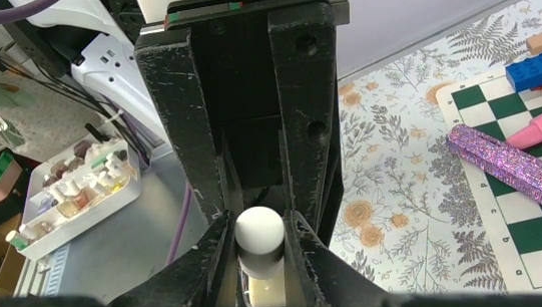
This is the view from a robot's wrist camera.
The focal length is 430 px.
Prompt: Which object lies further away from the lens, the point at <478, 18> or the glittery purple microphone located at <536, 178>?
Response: The more distant is the point at <478, 18>.

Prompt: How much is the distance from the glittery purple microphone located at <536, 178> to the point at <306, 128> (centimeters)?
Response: About 38.2 cm, straight-line.

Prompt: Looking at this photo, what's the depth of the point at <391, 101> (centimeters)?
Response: I'd estimate 66.5 cm.

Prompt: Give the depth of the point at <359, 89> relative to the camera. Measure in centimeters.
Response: The camera is 71.8 cm from the point at <359, 89>.

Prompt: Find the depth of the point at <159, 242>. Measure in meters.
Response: 0.702 m or so.

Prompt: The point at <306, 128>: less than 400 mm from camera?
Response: Yes

